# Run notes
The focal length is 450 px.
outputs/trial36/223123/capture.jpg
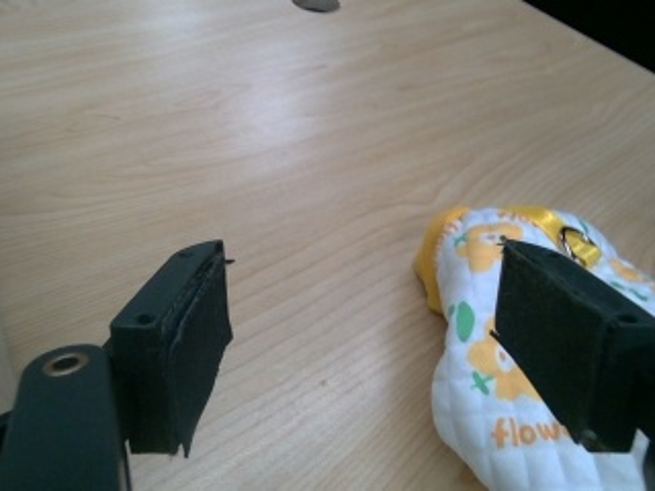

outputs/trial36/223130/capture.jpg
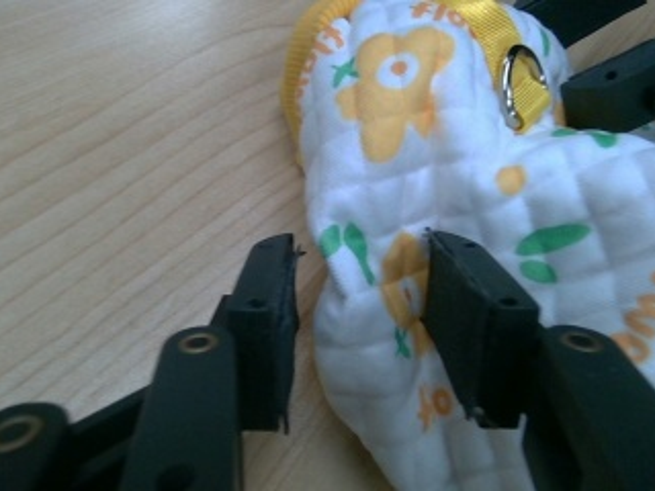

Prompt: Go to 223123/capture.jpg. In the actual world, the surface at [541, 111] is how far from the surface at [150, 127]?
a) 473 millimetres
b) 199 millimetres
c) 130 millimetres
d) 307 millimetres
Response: d)

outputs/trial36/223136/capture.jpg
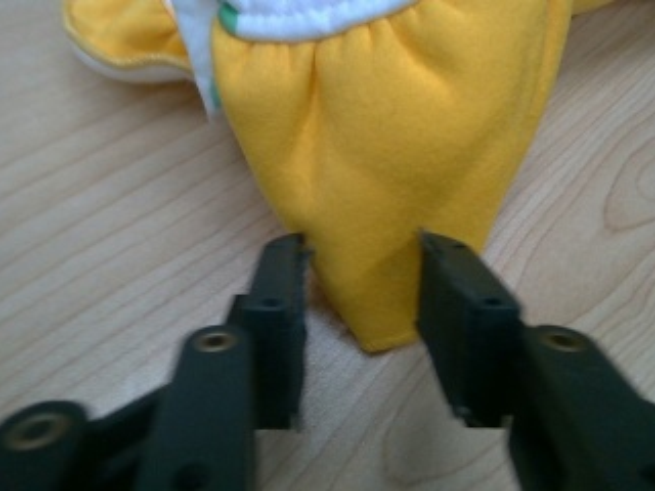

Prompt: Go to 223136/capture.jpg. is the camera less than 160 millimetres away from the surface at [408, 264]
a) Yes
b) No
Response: a)

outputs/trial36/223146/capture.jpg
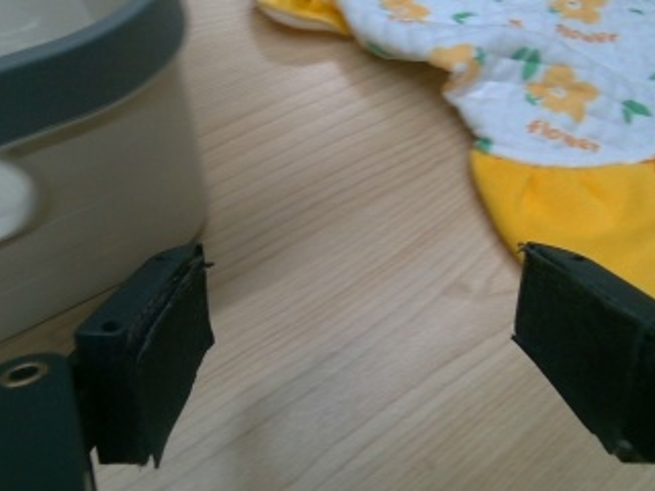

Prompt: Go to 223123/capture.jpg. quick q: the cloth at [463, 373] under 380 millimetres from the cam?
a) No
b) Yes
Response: b)

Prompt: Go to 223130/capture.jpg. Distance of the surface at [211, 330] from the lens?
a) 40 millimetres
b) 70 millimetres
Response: b)

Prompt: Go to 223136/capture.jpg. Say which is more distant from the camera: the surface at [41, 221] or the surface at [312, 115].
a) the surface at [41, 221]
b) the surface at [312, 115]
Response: a)

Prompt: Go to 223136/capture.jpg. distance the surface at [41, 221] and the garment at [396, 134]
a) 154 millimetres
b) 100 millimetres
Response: b)

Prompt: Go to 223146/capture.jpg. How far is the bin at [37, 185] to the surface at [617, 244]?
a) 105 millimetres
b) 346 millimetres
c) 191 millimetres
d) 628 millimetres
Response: c)

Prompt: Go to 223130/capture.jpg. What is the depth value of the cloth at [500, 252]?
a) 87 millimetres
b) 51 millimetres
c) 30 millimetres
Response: a)

